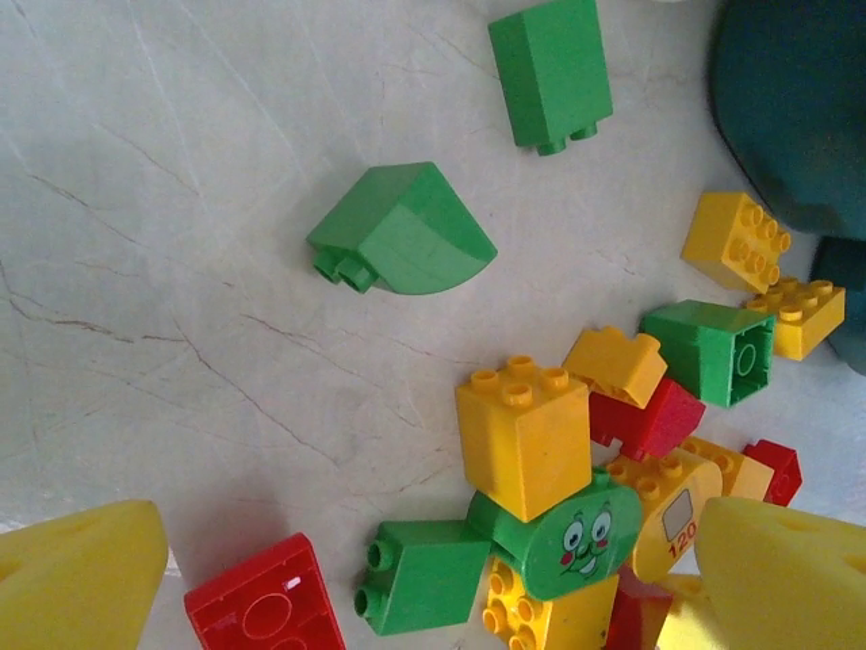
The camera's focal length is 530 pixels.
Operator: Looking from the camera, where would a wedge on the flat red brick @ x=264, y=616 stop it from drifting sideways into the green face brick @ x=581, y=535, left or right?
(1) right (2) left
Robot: 1
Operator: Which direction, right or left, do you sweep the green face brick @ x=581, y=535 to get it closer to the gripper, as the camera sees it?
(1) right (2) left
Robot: 2
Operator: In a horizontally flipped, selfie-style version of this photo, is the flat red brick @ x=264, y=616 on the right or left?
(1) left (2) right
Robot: 2
